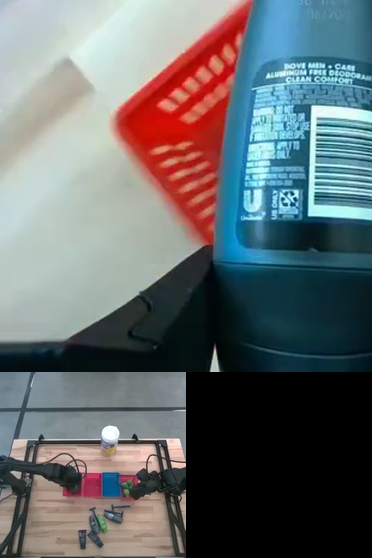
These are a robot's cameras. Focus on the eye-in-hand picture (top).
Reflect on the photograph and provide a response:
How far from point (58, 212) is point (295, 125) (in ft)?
0.59

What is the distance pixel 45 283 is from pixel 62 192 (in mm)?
52

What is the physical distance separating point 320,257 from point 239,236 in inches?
0.71

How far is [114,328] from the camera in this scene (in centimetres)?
6.5

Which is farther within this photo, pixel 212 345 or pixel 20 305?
pixel 20 305

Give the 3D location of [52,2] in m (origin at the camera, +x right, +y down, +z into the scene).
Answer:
(-0.069, -0.098, 0.226)

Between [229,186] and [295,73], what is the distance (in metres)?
0.03

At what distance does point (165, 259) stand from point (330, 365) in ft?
0.50

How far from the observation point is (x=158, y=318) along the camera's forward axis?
0.07 metres

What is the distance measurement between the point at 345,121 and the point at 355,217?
0.067 feet

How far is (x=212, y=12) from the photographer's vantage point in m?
0.20

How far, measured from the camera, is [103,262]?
0.23 m

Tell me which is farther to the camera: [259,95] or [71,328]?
[71,328]

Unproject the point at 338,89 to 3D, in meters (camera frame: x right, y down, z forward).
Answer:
(0.033, -0.021, 0.079)

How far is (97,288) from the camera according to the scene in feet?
0.75

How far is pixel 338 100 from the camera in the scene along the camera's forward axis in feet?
0.26

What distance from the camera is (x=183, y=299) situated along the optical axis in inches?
2.93

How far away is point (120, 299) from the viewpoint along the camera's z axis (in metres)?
0.23

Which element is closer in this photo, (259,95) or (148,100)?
(259,95)

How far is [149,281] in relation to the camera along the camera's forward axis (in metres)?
0.22

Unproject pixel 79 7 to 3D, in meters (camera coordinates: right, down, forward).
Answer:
(-0.054, -0.094, 0.222)
